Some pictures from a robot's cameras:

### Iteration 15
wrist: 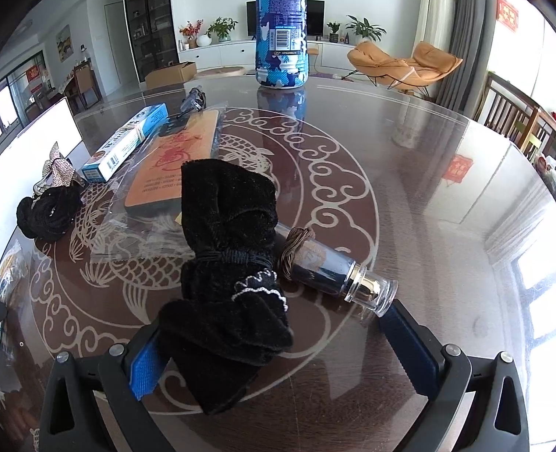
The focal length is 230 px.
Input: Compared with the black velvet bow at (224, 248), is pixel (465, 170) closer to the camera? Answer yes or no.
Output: no
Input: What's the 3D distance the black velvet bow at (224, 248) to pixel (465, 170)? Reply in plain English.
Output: The straight-line distance between the black velvet bow at (224, 248) and pixel (465, 170) is 0.270 metres.

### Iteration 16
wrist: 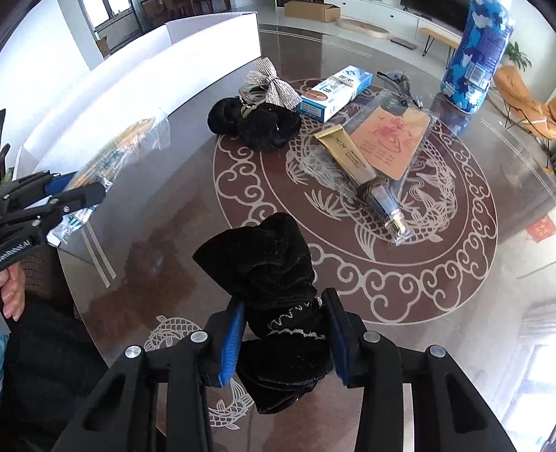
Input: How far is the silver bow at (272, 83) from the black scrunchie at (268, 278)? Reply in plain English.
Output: As the crow flies, the silver bow at (272, 83) to the black scrunchie at (268, 278) is 0.218 metres.
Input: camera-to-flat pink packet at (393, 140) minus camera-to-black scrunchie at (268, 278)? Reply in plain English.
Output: Relative to the camera, the flat pink packet at (393, 140) is deeper than the black scrunchie at (268, 278) by 0.118 metres.
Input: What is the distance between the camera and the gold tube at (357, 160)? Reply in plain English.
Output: Measured from the camera, the gold tube at (357, 160) is 0.194 metres away.
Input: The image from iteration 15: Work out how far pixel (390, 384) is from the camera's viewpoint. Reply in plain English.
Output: The distance between the camera and pixel (390, 384) comes out to 0.081 metres.
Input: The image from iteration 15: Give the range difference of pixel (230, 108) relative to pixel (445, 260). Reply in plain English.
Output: Pixel (230, 108) is farther from the camera than pixel (445, 260) by 0.144 metres.

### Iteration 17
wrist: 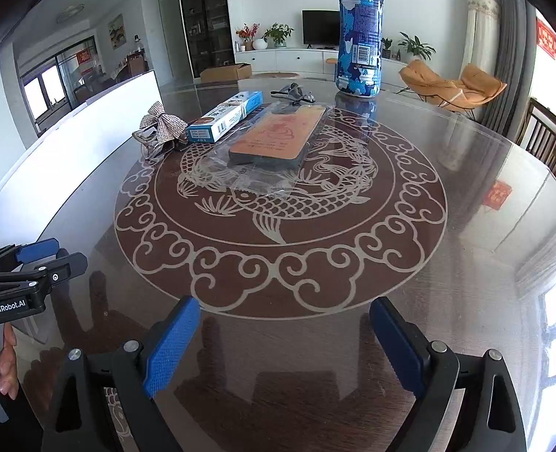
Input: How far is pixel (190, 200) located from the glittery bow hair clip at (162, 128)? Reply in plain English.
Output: distance from pixel (190, 200) to the glittery bow hair clip at (162, 128) is roughly 0.116 metres
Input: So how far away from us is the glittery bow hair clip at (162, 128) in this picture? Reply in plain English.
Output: The image puts the glittery bow hair clip at (162, 128) at a depth of 0.223 metres.

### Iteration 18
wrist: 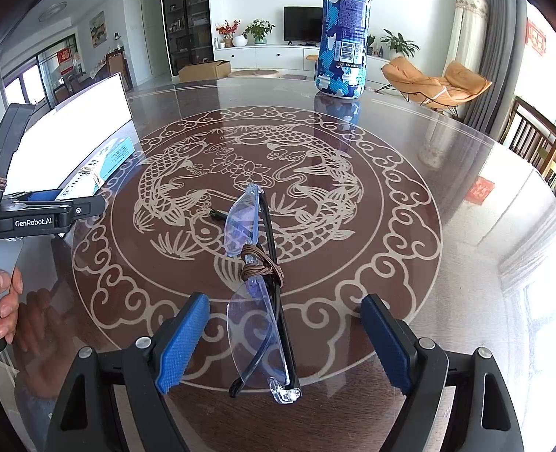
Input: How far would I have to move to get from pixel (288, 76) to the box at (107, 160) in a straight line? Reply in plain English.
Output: Pixel (288, 76) and the box at (107, 160) are 2.592 metres apart.
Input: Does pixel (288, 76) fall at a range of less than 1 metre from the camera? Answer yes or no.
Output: no
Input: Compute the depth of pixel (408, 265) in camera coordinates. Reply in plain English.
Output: The estimated depth of pixel (408, 265) from the camera is 0.131 metres.

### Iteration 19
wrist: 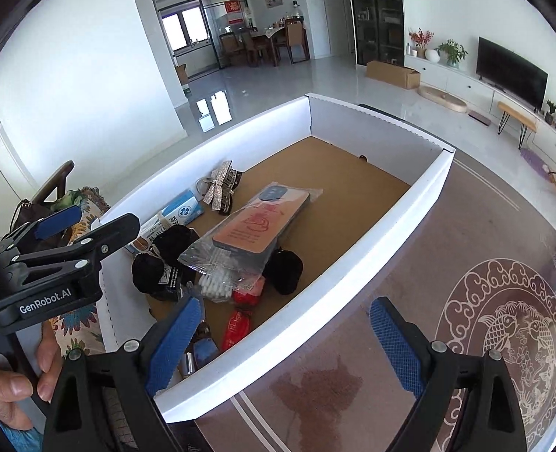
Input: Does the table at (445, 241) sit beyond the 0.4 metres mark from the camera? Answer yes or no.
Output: no
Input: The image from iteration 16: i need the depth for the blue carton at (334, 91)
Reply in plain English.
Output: The scene depth at the blue carton at (334, 91) is 0.241 metres.
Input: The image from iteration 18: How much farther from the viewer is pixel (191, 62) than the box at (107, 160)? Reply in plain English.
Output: Behind the box at (107, 160), at a greater camera distance, sits pixel (191, 62), by 2.303 metres.
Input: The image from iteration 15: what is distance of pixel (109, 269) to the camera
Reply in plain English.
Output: Pixel (109, 269) has a depth from the camera of 0.124 metres.
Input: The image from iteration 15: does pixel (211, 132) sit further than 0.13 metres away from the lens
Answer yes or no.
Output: yes
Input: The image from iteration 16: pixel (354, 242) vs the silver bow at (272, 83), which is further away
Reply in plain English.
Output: Of pixel (354, 242) and the silver bow at (272, 83), the one farther from the camera is the silver bow at (272, 83).
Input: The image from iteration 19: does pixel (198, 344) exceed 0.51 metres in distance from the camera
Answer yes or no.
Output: no
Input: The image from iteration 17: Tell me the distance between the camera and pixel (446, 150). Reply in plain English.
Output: The camera sees pixel (446, 150) at a depth of 0.229 metres.
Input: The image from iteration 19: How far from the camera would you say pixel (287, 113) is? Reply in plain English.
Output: The scene depth at pixel (287, 113) is 0.416 metres.
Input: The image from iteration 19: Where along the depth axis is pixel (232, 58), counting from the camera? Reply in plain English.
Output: Pixel (232, 58) is at a depth of 4.050 metres.
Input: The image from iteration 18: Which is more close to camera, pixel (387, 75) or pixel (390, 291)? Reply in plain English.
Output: Comparing how far pixel (387, 75) and pixel (390, 291) are from the camera, the nearer is pixel (390, 291).
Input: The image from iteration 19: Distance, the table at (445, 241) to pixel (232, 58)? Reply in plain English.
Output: In the real scene, the table at (445, 241) and pixel (232, 58) are separated by 5.563 metres, point to point.
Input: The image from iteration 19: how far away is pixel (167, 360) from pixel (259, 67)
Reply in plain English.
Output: A string stretched from pixel (259, 67) to pixel (167, 360) would measure 4.766 metres.
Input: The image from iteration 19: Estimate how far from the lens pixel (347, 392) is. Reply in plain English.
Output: Measured from the camera, pixel (347, 392) is 0.182 metres away.
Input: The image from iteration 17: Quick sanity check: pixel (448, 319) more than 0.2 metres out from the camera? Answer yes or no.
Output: no
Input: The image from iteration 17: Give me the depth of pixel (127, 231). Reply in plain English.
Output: The distance between the lens and pixel (127, 231) is 0.170 metres.
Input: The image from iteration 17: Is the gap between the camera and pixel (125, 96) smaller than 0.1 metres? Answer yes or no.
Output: no
